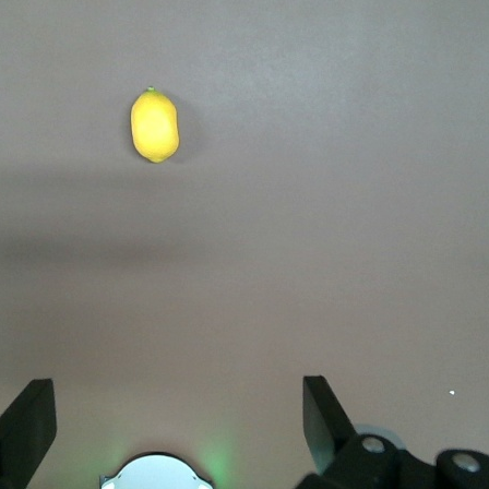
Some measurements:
Question: How far left or right, up or down, and forward or back must the fingertips move to reach the lemon at pixel (153, 117)? I need it in centimeters.
Answer: 5.1cm to the left / 15.3cm up / 36.6cm forward

